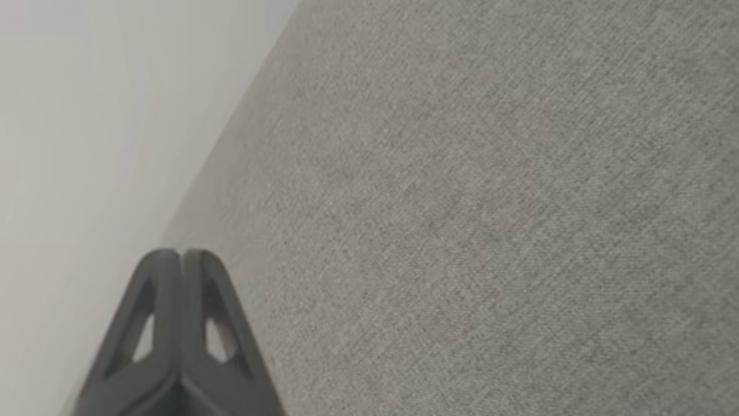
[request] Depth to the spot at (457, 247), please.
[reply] I'd estimate 22.7 cm.
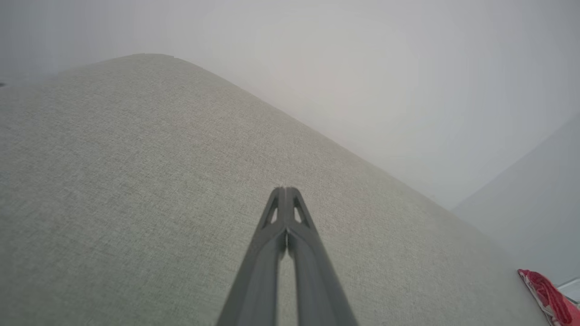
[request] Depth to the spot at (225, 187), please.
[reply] I'd estimate 24.0 cm.
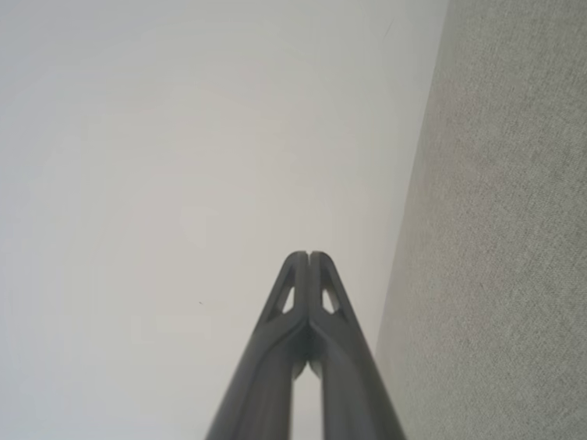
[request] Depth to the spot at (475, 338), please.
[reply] I'd estimate 25.9 cm.
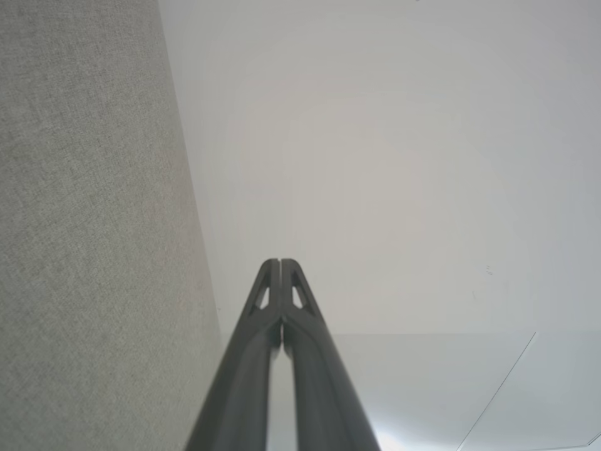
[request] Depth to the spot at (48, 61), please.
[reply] I'd estimate 15.9 cm.
